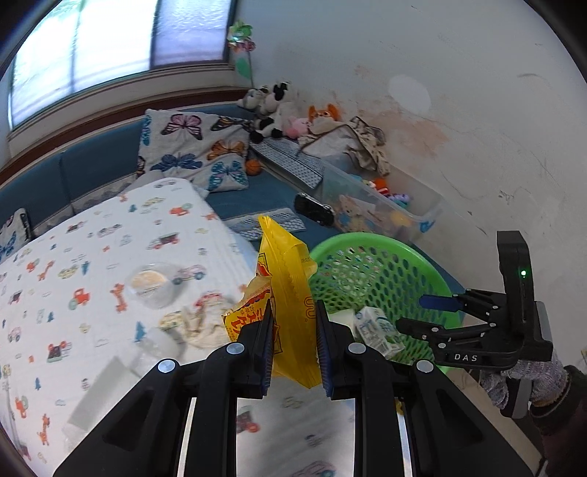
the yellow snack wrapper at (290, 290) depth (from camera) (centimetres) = 11.4
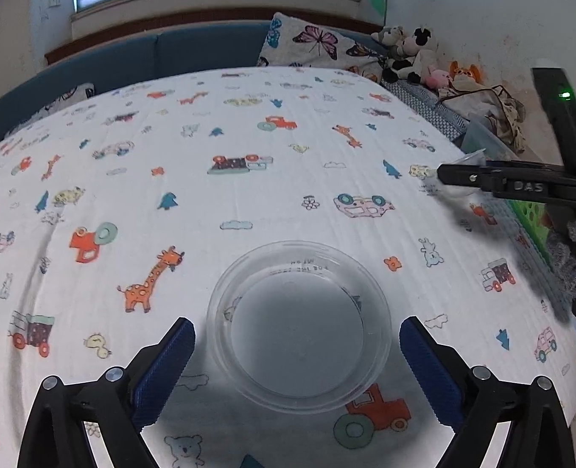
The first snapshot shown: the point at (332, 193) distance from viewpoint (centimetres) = 81.7
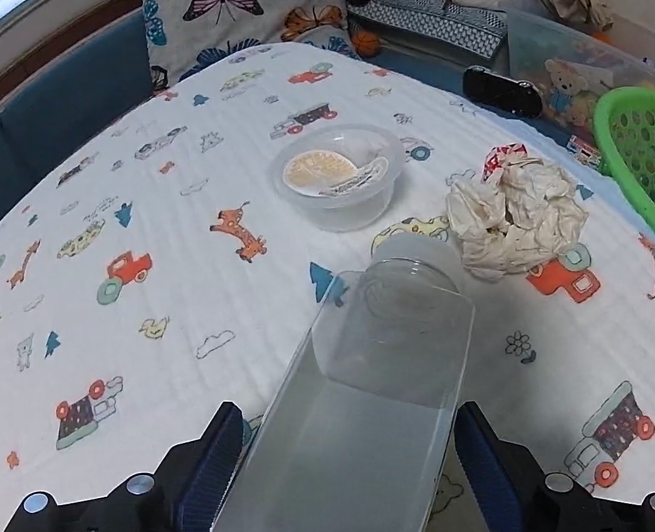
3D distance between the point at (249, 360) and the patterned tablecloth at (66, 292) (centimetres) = 16.2
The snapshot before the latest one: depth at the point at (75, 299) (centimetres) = 12.5
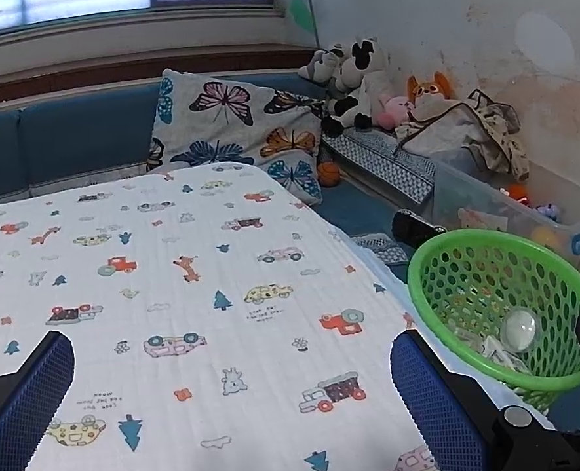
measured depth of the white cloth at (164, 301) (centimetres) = 37.9
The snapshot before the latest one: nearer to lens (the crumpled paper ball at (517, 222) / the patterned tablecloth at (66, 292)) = crumpled paper ball
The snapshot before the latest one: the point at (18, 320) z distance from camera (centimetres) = 22.3
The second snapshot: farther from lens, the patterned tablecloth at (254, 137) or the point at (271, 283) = patterned tablecloth at (254, 137)
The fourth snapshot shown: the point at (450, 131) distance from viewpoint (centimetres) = 109.5
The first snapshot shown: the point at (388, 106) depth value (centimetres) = 74.2
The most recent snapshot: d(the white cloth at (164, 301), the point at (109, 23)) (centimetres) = 181.0
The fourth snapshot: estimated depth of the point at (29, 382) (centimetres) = 7.6
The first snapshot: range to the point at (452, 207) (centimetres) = 70.2
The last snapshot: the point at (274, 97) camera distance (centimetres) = 135.2
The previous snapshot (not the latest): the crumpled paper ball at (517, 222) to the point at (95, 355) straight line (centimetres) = 22.7
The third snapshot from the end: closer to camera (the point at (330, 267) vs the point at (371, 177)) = point at (330, 267)
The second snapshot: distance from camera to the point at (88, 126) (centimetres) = 26.6
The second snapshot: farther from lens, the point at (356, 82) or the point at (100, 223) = point at (356, 82)
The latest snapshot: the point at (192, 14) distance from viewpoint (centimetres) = 179.2
